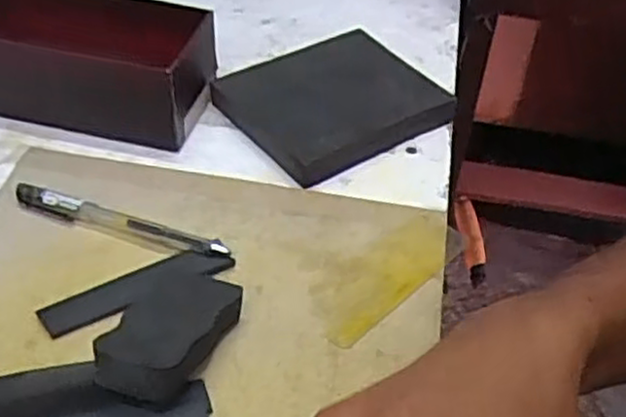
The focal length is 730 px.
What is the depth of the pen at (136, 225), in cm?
44.3
